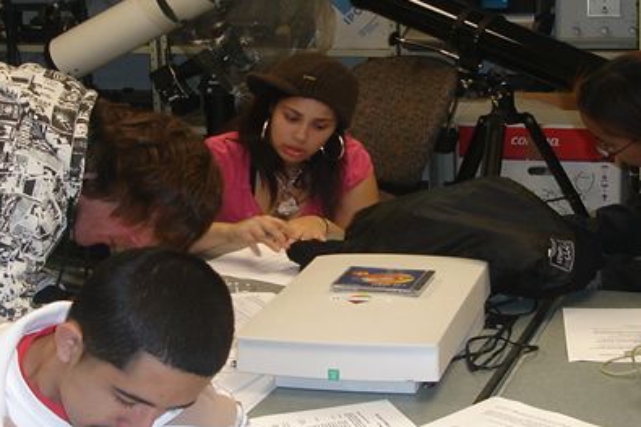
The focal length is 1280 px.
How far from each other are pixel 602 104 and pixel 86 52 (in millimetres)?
2062

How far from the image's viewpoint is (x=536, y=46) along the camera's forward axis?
3211 mm

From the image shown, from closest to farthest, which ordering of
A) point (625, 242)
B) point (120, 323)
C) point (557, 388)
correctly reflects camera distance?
point (120, 323) < point (557, 388) < point (625, 242)

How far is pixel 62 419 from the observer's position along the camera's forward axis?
1.39 m

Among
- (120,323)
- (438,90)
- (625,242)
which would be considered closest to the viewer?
(120,323)

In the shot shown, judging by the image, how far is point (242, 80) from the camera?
159 inches

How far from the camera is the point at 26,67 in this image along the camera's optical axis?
2.10 meters

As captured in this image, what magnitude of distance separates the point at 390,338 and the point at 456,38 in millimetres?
1660

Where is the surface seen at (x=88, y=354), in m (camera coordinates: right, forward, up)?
(-0.24, 1.34, -0.15)

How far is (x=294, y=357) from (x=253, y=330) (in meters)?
0.08

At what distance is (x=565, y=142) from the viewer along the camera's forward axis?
13.3 ft

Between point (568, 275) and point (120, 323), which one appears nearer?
point (120, 323)

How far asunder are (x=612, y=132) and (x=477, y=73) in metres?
1.25

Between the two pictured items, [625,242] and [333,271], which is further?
[625,242]

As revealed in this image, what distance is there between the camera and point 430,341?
1.81m

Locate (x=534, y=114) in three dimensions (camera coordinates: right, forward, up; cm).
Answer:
(69, 412, 32)

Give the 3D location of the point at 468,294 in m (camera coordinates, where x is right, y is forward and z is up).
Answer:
(0.23, 1.99, -0.12)

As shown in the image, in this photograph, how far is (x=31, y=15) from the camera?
540 cm

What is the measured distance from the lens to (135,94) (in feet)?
16.6

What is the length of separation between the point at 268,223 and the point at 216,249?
137mm

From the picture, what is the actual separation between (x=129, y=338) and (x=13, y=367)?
0.16m

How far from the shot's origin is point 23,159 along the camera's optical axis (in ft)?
6.10
